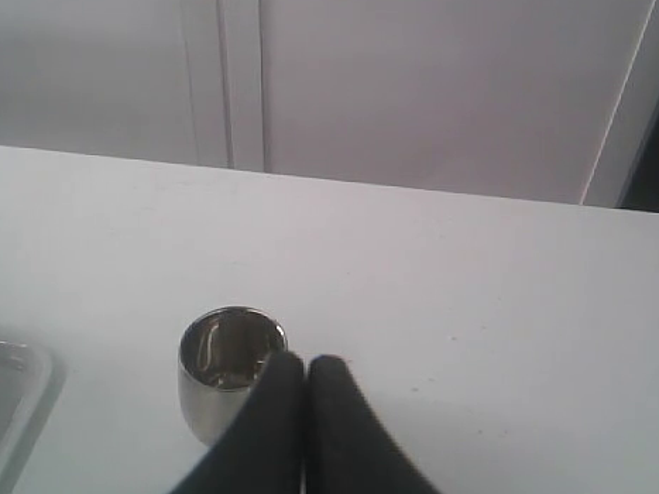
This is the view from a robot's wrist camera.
excess range of pixel (x=566, y=119) relative to pixel (x=116, y=432): 615 millimeters
pixel (x=508, y=232) camera depth: 666 millimeters
pixel (x=486, y=356) range from camera: 551 millimeters
pixel (x=484, y=450) depth from viewpoint: 489 millimeters
pixel (x=78, y=95) z-depth: 1224 millimeters
depth to pixel (x=206, y=299): 587 millimeters
